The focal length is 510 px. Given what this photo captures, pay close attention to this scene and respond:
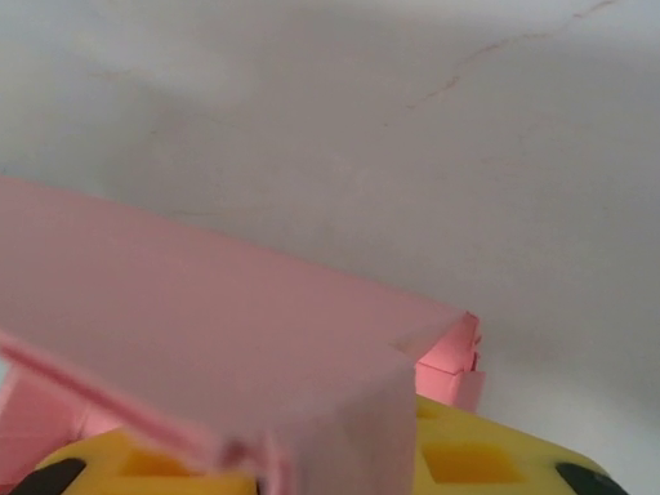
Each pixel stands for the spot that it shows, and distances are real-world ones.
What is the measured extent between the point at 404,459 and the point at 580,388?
0.427ft

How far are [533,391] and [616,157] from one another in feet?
0.286

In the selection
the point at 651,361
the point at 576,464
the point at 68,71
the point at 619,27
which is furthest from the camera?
the point at 68,71

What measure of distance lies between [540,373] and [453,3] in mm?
151

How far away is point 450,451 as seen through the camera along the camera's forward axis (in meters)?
0.073

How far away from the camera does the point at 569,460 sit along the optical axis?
2.64 inches

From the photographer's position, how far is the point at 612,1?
0.628 ft

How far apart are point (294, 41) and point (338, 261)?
10.7 centimetres

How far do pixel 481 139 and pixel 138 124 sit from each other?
16.6 cm

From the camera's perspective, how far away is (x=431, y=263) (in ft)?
0.636

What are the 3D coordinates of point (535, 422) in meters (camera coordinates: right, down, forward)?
(0.069, 0.058, 0.174)

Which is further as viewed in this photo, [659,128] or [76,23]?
[76,23]

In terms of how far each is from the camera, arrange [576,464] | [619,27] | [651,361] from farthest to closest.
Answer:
[619,27]
[651,361]
[576,464]

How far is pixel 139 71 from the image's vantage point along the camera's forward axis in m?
0.258

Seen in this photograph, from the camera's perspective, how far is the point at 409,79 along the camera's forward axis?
0.211 m

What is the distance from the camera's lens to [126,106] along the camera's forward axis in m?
0.256

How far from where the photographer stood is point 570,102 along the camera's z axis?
0.621ft

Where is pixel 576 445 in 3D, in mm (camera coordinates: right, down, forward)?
(80, 64, 169)

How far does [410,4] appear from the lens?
21.7cm

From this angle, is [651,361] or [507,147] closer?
[651,361]

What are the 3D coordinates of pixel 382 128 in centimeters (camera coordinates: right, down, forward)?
(2.2, -5.0, 21.0)

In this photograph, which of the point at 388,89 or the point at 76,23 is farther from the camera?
the point at 76,23
